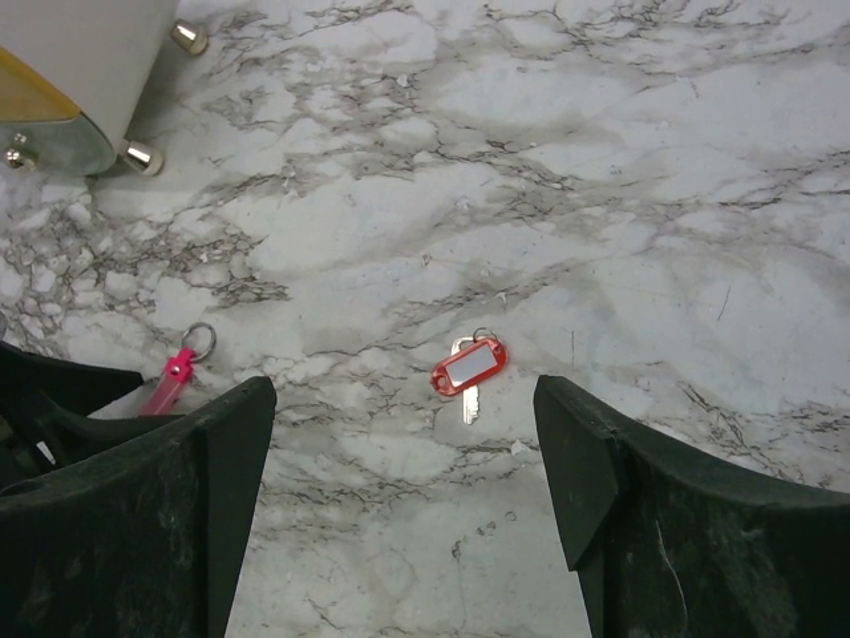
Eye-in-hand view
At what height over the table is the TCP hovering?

16.6 cm

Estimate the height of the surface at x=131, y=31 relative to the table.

7.9 cm

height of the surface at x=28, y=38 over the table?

14.0 cm

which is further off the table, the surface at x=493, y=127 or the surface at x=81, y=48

the surface at x=81, y=48

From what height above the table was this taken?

30.4 cm

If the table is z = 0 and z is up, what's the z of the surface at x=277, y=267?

0.0 cm

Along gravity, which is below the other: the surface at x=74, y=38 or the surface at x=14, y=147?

the surface at x=14, y=147

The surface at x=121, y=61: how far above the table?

7.7 cm

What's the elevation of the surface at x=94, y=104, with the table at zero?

8.8 cm

